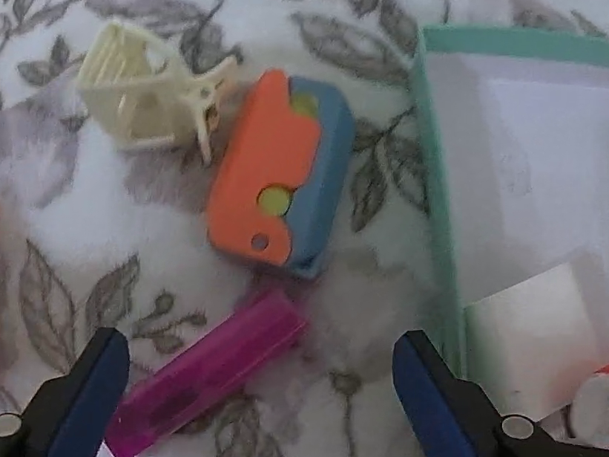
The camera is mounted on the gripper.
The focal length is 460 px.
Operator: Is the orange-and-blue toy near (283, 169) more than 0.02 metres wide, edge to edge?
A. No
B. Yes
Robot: B
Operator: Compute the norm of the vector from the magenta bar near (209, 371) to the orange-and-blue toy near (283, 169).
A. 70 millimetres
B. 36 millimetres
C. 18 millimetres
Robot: A
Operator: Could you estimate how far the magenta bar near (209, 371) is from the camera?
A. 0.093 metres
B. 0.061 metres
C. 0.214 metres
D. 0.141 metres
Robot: D
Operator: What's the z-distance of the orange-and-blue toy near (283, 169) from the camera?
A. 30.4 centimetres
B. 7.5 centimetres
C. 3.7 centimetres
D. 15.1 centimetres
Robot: D
